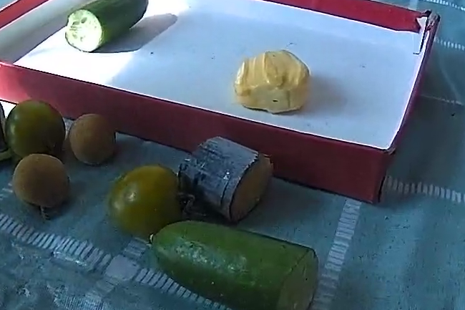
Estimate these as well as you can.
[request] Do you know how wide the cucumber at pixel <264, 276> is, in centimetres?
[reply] Probably around 3.0 cm.
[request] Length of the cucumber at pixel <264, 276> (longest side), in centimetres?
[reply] My estimate is 7.0 cm.
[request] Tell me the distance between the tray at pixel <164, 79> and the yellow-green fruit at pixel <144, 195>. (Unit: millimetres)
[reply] The distance is about 141 mm.
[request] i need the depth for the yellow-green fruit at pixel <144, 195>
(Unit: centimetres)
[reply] Somewhere near 23.3 cm.
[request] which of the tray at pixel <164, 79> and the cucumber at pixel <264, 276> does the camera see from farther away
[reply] It's the tray.
